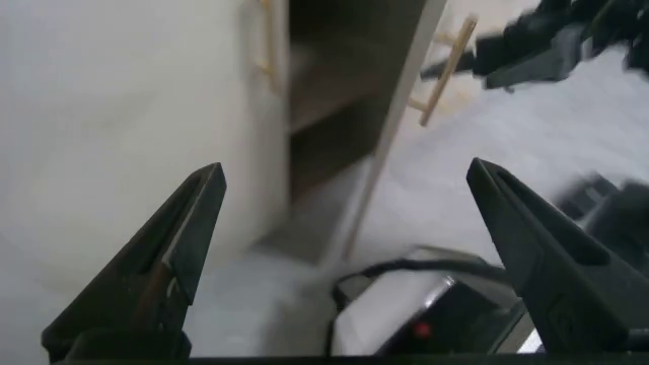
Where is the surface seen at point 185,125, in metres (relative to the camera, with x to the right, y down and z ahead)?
(-0.189, -0.084, 0.449)

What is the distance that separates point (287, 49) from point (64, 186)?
0.341m

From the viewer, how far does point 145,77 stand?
0.367 metres

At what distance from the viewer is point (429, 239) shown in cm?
95.5

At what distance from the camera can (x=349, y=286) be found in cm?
69.5

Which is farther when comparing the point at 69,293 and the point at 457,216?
the point at 457,216

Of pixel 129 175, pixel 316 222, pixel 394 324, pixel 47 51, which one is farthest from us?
pixel 316 222

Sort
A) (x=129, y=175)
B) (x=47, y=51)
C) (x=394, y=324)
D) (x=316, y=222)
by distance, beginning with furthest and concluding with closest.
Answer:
(x=316, y=222) → (x=394, y=324) → (x=129, y=175) → (x=47, y=51)

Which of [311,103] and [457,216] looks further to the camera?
[457,216]

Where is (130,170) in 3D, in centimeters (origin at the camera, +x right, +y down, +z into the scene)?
(-26.1, -2.2, 44.2)

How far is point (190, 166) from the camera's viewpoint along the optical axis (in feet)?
1.667

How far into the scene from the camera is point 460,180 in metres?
1.066

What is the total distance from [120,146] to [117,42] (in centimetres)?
13.4

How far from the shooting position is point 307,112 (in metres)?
0.606

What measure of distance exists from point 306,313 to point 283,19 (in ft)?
2.109

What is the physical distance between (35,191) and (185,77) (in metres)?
0.215

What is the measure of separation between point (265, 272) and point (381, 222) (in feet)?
1.165

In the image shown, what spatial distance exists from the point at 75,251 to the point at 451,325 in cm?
65.2

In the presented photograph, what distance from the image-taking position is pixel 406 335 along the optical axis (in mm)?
614

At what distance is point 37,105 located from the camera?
315 millimetres

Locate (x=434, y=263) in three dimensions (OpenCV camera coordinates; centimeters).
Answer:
(22.1, 15.2, 65.6)

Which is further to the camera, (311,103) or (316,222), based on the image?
(316,222)

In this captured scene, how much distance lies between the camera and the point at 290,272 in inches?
33.64
